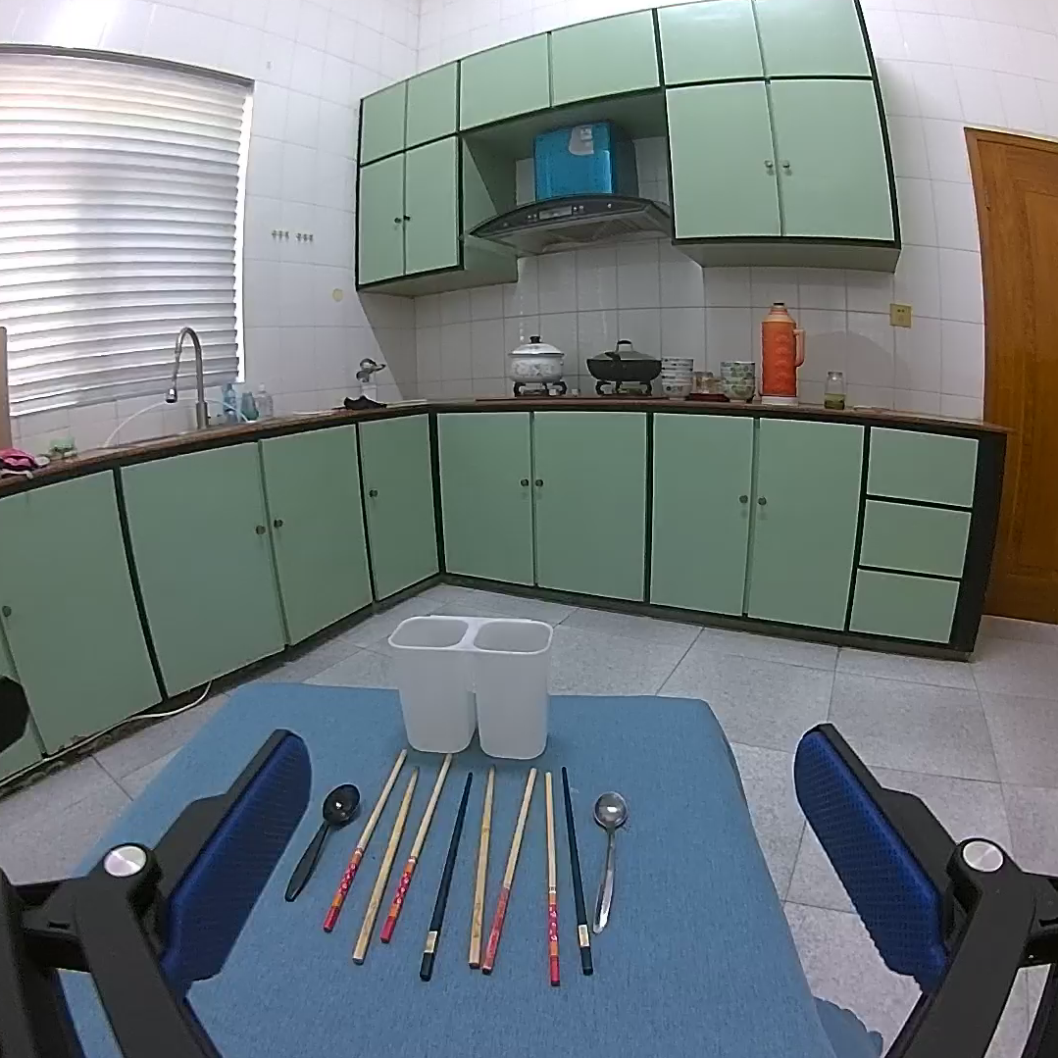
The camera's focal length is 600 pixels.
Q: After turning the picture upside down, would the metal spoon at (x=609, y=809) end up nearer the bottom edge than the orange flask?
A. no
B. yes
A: A. no
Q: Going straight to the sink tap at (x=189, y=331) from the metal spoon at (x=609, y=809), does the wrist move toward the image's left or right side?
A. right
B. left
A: B. left
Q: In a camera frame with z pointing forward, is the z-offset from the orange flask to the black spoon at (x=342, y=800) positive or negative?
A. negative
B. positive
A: A. negative
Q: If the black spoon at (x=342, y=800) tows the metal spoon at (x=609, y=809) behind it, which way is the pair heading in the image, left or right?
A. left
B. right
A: A. left
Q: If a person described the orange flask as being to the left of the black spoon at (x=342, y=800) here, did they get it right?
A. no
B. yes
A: A. no
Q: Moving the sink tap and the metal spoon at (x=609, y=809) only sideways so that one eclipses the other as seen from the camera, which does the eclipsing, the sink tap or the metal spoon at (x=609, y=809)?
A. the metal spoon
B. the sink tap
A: A. the metal spoon
